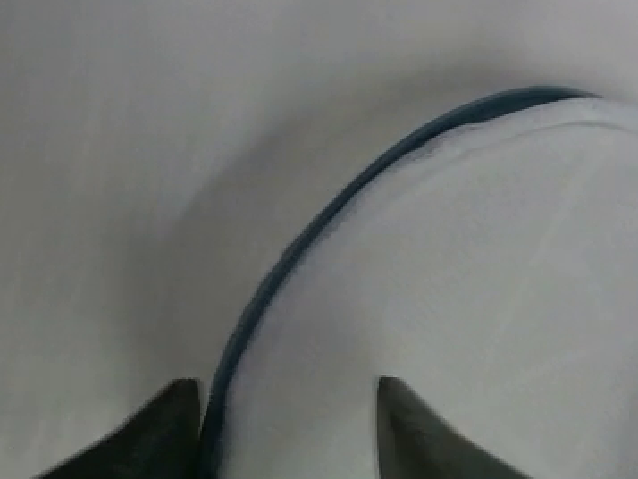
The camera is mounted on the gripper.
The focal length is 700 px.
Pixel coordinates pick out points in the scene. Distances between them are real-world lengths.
As the crow flies, the point at (229, 356) to the point at (485, 106) is 80 millimetres.
The estimated depth of the point at (485, 106) from the camera is 162 millimetres.
Compared with the point at (301, 404), the point at (610, 469) is farther from the lens by 46 millimetres.
Measured from the camera, the point at (192, 217) is 142 millimetres away.
The camera sees the point at (174, 120) at a depth of 137 millimetres.
